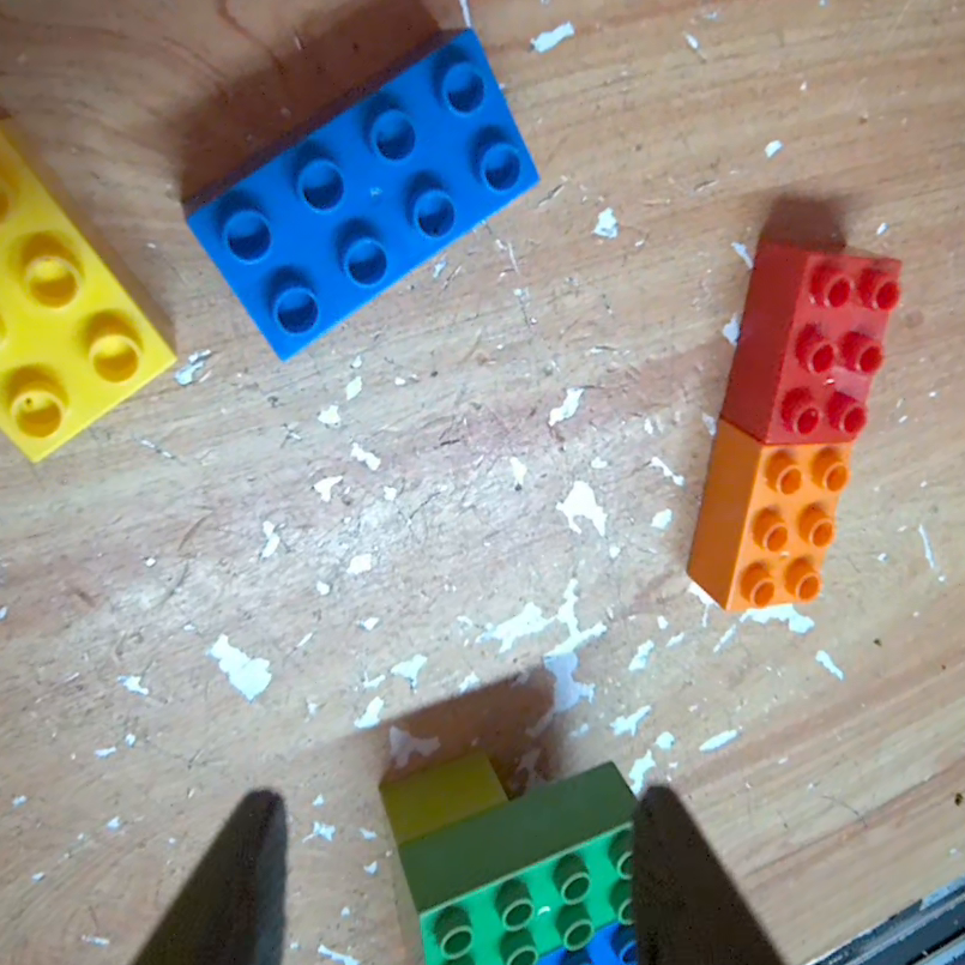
From the look of it, the small red brick at (808,339) is 20.5 centimeters from the camera.
A string stretched from the blue eight-stud brick at (366,191) to the orange brick at (764,526) would measure 13.9 centimeters.
The width of the blue eight-stud brick at (366,191) is 3.1 centimeters.
Looking at the orange brick at (764,526) and the yellow six-stud brick at (0,288), what sits nearer the lens is the yellow six-stud brick.
Judging from the image, the blue eight-stud brick at (366,191) is about 6.3 centimeters long.
The distance between the lens and the blue eight-stud brick at (366,191) is 15.5 centimeters.
